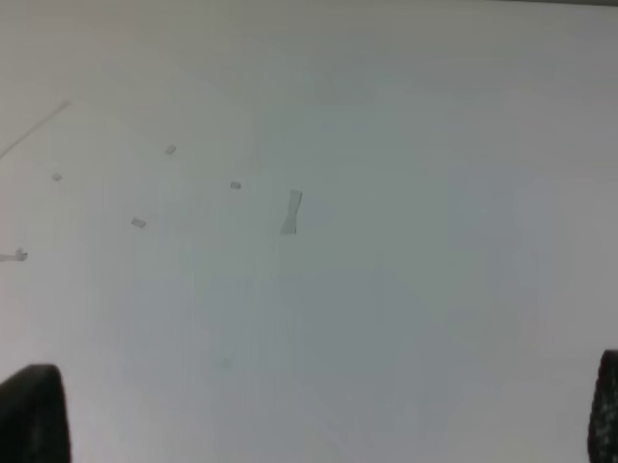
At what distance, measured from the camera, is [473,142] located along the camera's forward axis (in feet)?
1.68

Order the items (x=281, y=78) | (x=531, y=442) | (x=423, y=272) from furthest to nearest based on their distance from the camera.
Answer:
(x=281, y=78)
(x=423, y=272)
(x=531, y=442)

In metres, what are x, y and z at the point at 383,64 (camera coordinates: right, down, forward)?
(0.061, -0.137, 0.569)

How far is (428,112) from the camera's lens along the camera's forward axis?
0.53 metres

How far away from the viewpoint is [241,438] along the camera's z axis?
37.2 cm

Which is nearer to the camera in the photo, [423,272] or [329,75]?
[423,272]

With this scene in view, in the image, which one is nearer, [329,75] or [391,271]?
[391,271]

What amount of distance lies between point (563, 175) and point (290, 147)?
0.638 feet

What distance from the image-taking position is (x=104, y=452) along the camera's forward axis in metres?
0.37

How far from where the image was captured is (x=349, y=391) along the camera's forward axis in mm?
389

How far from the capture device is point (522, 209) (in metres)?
0.47

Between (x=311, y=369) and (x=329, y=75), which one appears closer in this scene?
(x=311, y=369)

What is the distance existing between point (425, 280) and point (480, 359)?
0.201 feet

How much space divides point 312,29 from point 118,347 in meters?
0.33

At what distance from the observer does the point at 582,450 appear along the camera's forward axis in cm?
36.2

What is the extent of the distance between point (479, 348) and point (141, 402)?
7.70 inches

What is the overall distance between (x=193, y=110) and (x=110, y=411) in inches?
9.76

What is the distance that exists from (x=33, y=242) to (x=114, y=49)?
0.21 m

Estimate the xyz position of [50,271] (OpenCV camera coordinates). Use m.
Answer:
(-0.164, 0.025, 0.438)

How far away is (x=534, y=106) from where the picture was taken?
53.4cm

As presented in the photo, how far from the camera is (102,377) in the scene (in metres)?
0.40

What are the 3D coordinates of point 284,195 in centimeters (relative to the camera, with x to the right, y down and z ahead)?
(-1.7, -2.5, 47.8)

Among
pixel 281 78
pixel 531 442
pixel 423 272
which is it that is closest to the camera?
pixel 531 442
